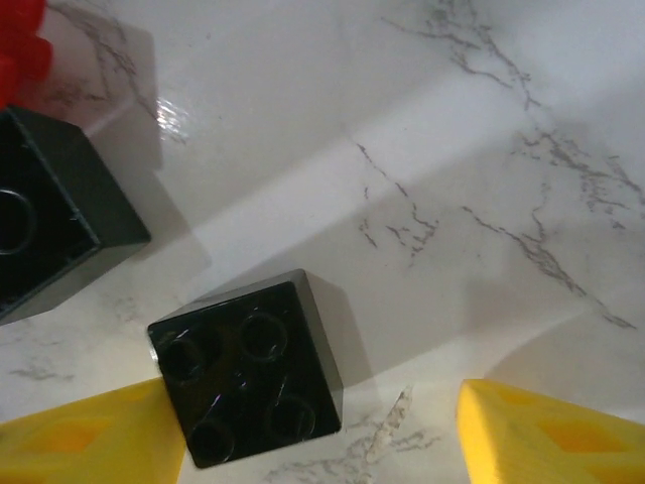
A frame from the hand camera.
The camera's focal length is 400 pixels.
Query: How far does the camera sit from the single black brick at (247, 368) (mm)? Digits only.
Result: 76
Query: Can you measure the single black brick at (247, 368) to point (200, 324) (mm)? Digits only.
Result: 12
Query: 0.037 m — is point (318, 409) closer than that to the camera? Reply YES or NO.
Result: NO
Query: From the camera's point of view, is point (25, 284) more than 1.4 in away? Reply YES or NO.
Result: YES
